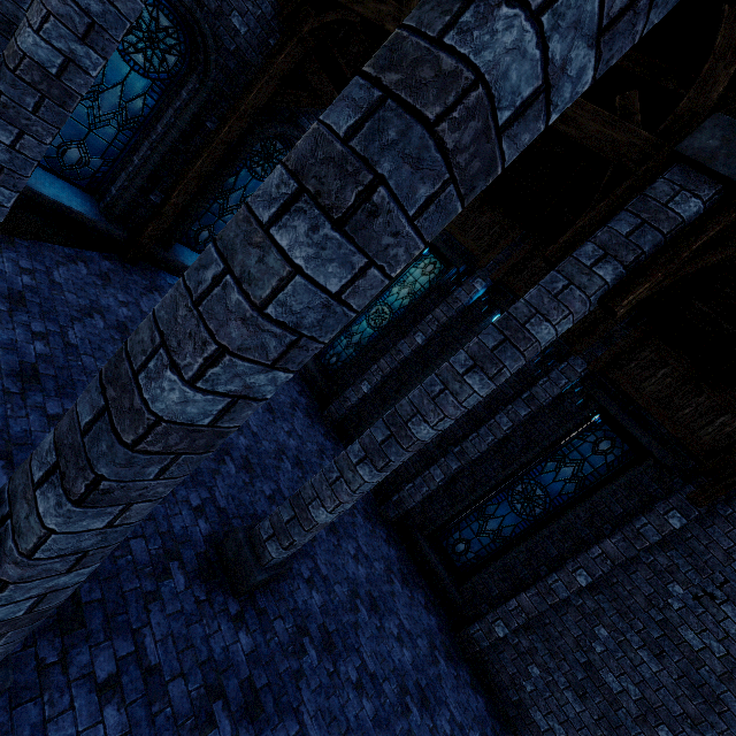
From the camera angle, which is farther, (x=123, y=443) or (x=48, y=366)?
(x=48, y=366)

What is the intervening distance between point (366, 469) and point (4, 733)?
3.40 meters

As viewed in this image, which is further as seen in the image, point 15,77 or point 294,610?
point 294,610

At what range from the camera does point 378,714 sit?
16.8ft

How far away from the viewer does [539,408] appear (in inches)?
316

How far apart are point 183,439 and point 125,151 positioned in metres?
8.52

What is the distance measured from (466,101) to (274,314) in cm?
93

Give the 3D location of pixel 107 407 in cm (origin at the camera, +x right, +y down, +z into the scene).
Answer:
(-111, 17, 156)

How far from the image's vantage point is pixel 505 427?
811cm

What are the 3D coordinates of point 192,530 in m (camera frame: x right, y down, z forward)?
(-2.34, 2.17, 4.91)

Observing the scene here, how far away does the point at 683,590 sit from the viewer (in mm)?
6352

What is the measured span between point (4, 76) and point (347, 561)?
7.72 metres

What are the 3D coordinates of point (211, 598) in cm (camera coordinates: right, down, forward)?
(-191, 280, 447)

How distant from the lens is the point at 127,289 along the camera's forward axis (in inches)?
299

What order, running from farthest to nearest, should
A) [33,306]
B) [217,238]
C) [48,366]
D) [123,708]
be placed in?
[33,306], [48,366], [123,708], [217,238]

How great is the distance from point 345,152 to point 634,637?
9006 mm

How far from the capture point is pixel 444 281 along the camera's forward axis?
973 centimetres

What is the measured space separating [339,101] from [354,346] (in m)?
9.60

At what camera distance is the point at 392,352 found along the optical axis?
973cm

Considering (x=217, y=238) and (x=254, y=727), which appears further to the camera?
(x=254, y=727)

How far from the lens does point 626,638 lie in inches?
259

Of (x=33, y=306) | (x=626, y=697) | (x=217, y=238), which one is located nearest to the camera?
(x=217, y=238)

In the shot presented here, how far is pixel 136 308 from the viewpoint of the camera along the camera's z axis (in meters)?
7.38
